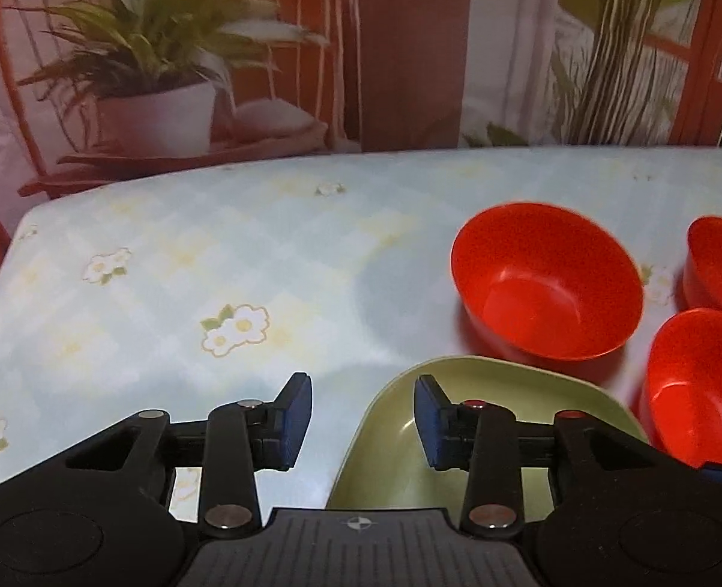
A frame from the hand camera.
farther one between point <648, 91> and the green plate @ <539, 388> = point <648, 91>
lens-to-point <184, 449> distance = 9.1 cm
point <253, 45> depth value = 38.1 cm
range delta point <555, 154> minus point <497, 214> = 13.9 cm
depth of point <386, 182> = 37.5 cm
